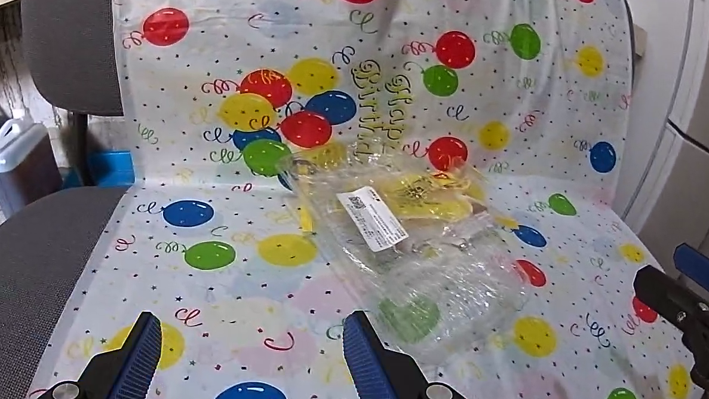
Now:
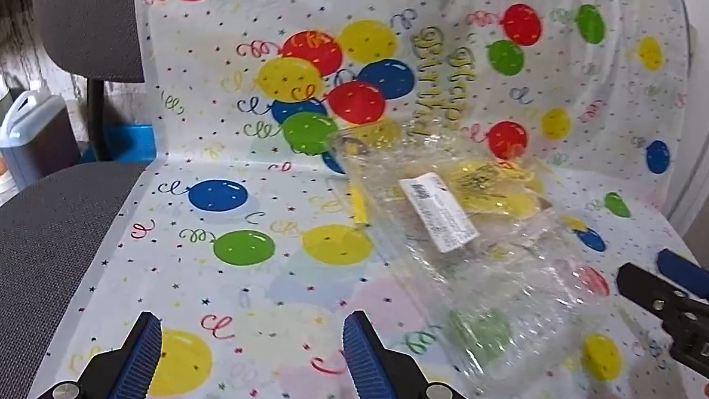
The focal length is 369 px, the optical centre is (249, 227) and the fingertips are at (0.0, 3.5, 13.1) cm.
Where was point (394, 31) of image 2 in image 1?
[335, 66]
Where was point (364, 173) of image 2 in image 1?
[311, 190]
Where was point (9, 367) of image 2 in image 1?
[8, 365]
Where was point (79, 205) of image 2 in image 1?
[67, 224]
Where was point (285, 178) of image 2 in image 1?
[245, 197]
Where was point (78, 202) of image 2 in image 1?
[66, 223]
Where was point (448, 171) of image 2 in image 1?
[386, 184]
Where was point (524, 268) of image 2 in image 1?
[453, 263]
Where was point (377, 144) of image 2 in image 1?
[324, 164]
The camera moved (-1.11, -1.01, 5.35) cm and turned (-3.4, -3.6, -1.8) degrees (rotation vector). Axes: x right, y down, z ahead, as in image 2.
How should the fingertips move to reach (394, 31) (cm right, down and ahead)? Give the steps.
Same point in image 1: (335, 66)
Lens distortion: too large to triangulate
Estimated depth ≈ 25.2 cm
Right of the camera ≈ 11.7 cm
Down from the camera ≈ -15.8 cm
From the fingertips = (right, down, depth) − fingertips = (11.7, -15.8, 25.2) − (0.0, 3.5, 13.1) = (11.7, -19.3, 12.1) cm
Is that point where the fingertips would close? no
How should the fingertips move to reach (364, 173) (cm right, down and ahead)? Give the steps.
Same point in image 1: (311, 190)
Lens distortion: too large to triangulate
Estimated depth ≈ 28.7 cm
Right of the camera ≈ 9.3 cm
Down from the camera ≈ -4.4 cm
From the fingertips = (right, down, depth) − fingertips = (9.3, -4.4, 28.7) − (0.0, 3.5, 13.1) = (9.3, -7.9, 15.6) cm
Is that point where the fingertips would close? no
